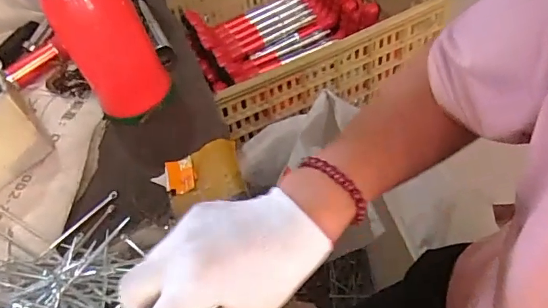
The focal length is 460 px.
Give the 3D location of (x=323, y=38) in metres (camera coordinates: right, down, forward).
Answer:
(0.132, -0.307, 1.221)

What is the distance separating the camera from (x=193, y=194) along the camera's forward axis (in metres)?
0.436

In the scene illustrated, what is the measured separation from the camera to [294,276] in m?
0.305

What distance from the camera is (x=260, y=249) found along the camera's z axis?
0.955ft

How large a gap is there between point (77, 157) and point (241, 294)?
10.35 inches

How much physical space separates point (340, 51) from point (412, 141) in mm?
614

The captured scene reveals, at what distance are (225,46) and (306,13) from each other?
9.80 inches

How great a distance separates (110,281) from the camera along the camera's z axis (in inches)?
15.08

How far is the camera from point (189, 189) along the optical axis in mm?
441

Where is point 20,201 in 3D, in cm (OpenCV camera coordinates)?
(-24.6, 4.6, 44.3)

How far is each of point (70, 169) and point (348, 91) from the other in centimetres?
74.4

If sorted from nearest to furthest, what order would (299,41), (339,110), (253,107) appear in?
(339,110)
(253,107)
(299,41)

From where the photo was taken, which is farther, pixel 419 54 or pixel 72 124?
pixel 419 54

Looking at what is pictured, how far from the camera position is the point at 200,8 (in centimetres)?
132.3

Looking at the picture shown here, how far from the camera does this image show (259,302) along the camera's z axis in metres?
0.301

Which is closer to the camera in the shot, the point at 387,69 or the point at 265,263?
the point at 265,263

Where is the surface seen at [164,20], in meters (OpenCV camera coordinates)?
(-0.158, -0.191, 0.650)

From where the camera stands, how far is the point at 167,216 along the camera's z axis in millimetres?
424

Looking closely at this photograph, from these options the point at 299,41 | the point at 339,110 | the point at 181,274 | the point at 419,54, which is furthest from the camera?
the point at 299,41

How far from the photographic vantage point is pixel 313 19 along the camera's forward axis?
1.243 metres

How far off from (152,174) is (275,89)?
21.41 inches

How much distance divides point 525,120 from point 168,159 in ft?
1.027
